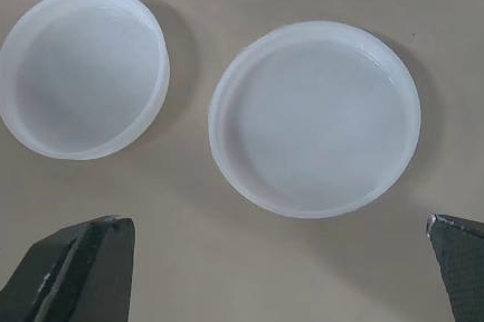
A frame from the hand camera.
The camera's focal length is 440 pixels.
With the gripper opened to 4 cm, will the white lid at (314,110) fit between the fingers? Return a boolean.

false

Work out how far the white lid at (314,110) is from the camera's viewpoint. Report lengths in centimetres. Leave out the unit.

14.2

